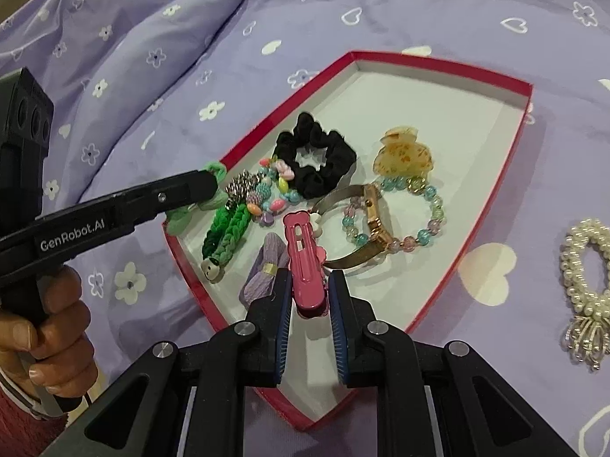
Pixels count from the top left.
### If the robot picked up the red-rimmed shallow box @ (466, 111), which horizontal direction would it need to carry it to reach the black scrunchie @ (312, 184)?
left

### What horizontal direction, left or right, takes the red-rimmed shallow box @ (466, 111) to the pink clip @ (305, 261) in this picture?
left

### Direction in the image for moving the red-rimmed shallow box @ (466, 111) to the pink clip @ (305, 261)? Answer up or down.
down

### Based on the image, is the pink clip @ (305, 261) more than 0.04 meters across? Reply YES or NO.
NO

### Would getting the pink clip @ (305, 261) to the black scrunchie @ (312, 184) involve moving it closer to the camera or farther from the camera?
farther

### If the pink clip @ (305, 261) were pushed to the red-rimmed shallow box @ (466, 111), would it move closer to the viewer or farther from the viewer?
farther

